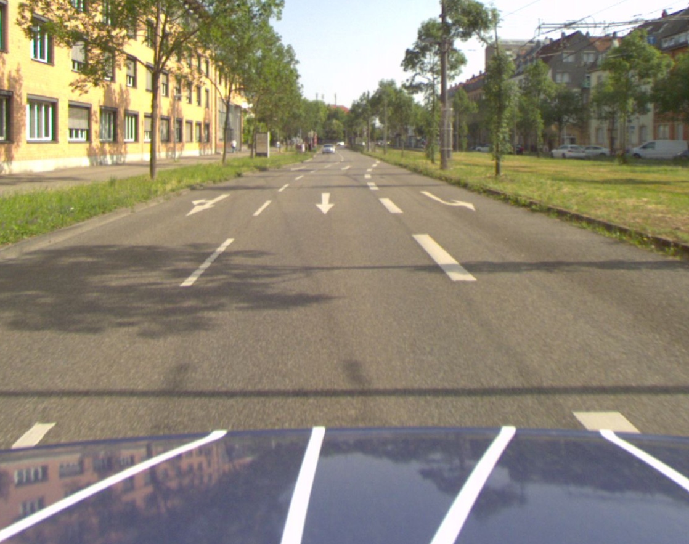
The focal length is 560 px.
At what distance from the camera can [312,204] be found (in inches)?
588

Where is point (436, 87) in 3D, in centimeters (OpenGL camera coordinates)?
(523, 1044, -3080)

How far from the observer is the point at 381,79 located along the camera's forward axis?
55585 mm

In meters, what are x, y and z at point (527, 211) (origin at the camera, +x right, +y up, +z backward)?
(3.91, 1.33, -12.22)

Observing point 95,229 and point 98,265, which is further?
point 95,229

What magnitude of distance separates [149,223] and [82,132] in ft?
65.2

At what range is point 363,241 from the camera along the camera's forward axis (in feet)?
30.5

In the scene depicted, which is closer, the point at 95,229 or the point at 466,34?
the point at 95,229

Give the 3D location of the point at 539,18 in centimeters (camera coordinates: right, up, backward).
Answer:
(911, 1171, -2463)

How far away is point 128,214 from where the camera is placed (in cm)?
1270

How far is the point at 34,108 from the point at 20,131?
95.9 inches

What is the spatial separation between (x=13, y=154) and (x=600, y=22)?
85.5 ft

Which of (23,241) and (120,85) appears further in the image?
(120,85)

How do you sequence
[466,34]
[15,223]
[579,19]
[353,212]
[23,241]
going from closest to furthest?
[23,241] → [15,223] → [353,212] → [466,34] → [579,19]

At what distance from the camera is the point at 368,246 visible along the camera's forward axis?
29.1ft

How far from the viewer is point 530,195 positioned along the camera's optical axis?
44.9 feet

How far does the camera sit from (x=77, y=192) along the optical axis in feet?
50.9

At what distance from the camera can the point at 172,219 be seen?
1234cm

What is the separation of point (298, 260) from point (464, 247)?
101 inches

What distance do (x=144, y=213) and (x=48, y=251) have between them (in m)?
4.66

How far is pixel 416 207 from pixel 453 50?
14578mm

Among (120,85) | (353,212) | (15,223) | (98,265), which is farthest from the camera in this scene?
(120,85)

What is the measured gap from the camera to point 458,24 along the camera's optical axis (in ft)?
57.5
